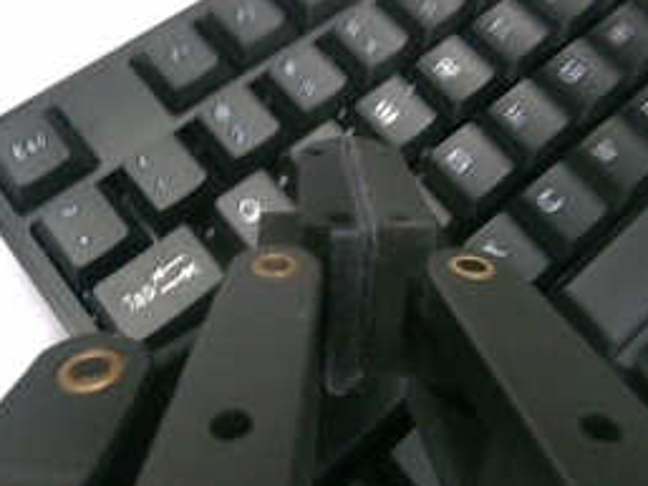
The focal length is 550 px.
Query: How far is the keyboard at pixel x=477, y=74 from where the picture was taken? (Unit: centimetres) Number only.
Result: 12.5
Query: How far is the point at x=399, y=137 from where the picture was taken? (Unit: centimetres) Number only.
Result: 11.7
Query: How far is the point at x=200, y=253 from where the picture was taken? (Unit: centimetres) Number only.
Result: 10.5
